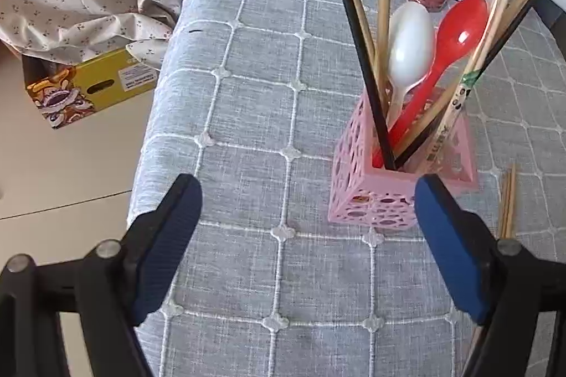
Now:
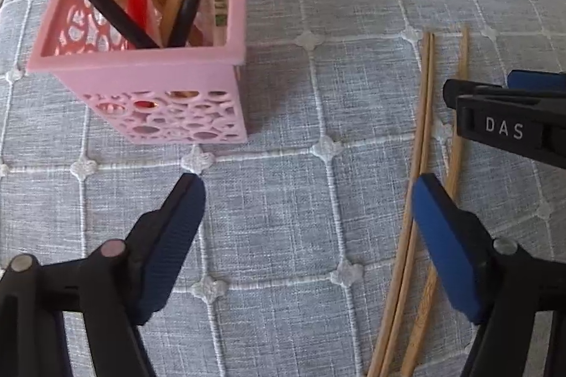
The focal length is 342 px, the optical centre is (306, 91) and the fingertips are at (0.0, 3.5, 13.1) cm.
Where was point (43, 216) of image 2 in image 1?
[235, 264]
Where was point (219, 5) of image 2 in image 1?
[434, 149]
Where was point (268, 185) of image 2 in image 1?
[415, 258]
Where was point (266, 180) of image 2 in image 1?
[414, 255]
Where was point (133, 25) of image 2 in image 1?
[391, 151]
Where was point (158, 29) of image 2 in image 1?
[392, 153]
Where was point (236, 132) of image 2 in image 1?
[409, 224]
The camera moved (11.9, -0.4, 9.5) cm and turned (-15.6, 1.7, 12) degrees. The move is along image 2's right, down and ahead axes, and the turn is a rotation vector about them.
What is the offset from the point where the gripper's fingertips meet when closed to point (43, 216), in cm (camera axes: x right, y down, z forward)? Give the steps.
In image 1: (235, 264)
Lens distortion: too large to triangulate
Estimated depth ≈ 14.6 cm
Right of the camera ≈ -15.5 cm
Down from the camera ≈ 7.4 cm
Offset = (right, down, depth) − fingertips = (-15.5, 7.4, 14.6) − (0.0, 3.5, 13.1) = (-15.5, 3.9, 1.5) cm
Between the fingers? no
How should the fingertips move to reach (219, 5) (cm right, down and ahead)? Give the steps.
In image 1: (434, 149)
Lens distortion: too large to triangulate
Estimated depth ≈ 13.4 cm
Right of the camera ≈ -3.6 cm
Down from the camera ≈ -3.5 cm
Offset = (right, down, depth) − fingertips = (-3.6, -3.5, 13.4) − (0.0, 3.5, 13.1) = (-3.6, -7.0, 0.3) cm
Between the fingers? no
